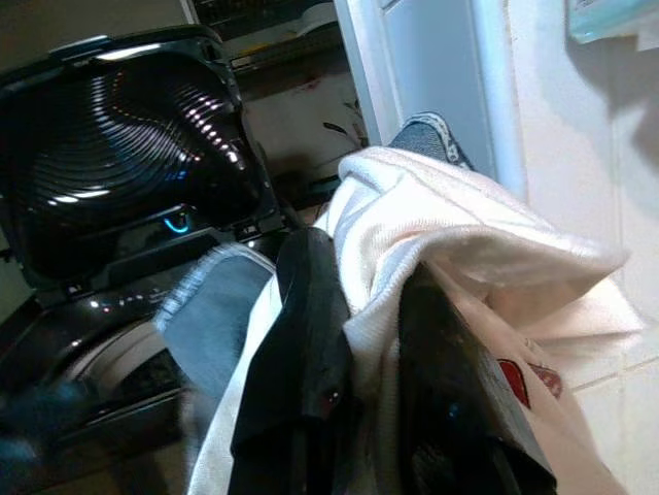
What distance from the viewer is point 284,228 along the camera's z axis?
75.9cm

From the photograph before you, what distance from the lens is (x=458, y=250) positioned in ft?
0.272

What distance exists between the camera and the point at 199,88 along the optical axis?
2.194 ft

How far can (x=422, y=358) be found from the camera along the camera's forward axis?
62 millimetres

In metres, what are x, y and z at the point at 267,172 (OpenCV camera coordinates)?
(-0.110, -0.122, 0.740)

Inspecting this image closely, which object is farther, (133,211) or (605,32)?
(133,211)

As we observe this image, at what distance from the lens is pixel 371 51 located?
33.2 centimetres

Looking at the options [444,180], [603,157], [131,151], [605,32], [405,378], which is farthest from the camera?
[131,151]

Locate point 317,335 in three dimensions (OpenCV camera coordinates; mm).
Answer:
(-2, 14, 64)

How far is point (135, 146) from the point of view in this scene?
0.663 metres

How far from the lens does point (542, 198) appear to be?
0.754 ft

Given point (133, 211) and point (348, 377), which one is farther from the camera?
point (133, 211)

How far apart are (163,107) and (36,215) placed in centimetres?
25.7

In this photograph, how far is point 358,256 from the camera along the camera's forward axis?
0.081 m

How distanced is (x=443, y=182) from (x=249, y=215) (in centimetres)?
65.7

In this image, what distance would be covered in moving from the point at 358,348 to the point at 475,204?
0.051 meters

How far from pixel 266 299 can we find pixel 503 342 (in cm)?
5.5

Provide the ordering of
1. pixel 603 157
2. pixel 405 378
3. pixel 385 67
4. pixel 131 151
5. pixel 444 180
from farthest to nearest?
pixel 131 151 → pixel 385 67 → pixel 603 157 → pixel 444 180 → pixel 405 378

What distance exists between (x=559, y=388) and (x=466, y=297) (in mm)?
31

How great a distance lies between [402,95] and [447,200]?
263mm

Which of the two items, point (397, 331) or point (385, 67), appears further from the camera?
point (385, 67)

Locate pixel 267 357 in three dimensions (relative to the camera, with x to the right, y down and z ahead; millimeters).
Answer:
(-9, 17, 63)

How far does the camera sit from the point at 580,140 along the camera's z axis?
0.730 ft
